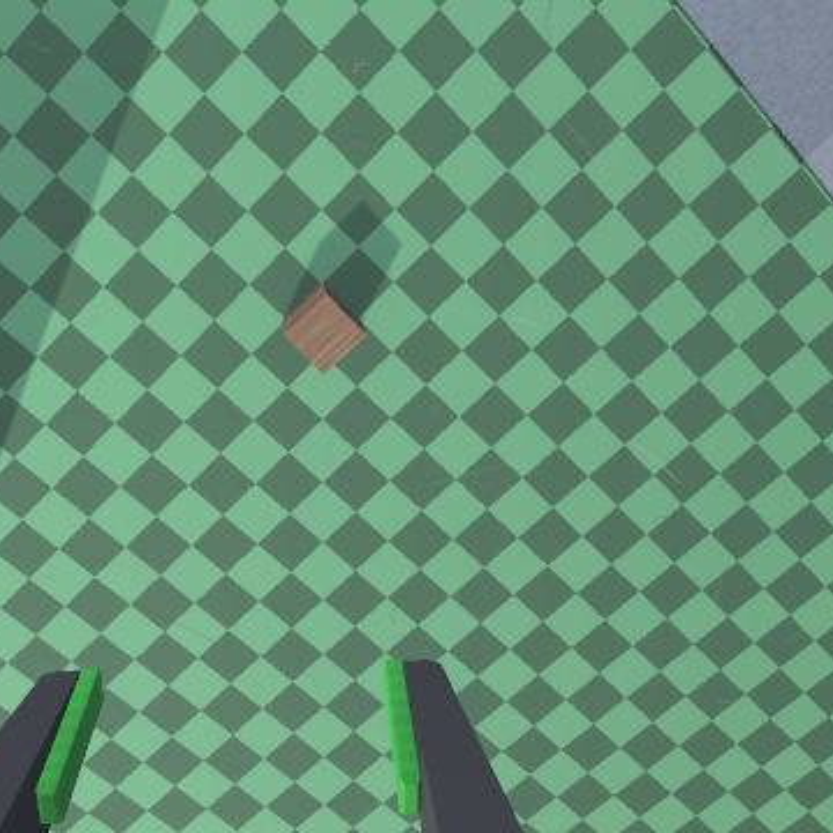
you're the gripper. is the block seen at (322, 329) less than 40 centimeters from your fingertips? yes
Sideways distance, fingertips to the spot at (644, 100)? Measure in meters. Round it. From here, 0.13 meters to the right.
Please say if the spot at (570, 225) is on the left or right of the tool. I'd say right.
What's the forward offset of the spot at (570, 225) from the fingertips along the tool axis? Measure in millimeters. 261 millimeters or so.
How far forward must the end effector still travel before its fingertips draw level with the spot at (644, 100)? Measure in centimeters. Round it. 26 centimeters in the pointing direction.
